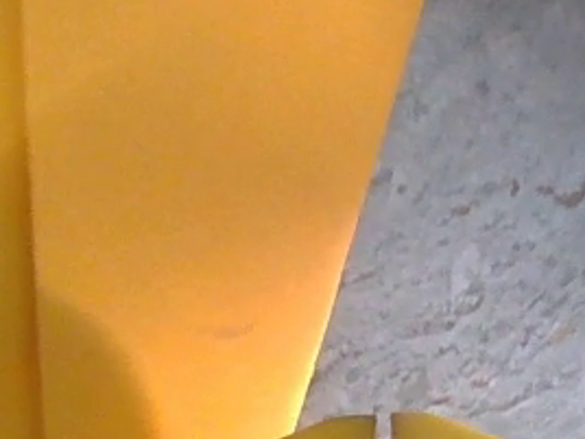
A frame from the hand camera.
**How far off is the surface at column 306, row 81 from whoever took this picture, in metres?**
Along the camera's viewing axis, the surface at column 306, row 81 is 0.095 metres out.

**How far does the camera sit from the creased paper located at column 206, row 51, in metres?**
From the viewpoint of this photo, the creased paper located at column 206, row 51 is 0.089 metres away.

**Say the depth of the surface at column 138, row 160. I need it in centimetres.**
The distance between the lens and the surface at column 138, row 160 is 8.9 centimetres.

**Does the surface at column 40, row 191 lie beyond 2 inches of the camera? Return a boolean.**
True

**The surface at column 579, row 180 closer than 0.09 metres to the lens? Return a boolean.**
False

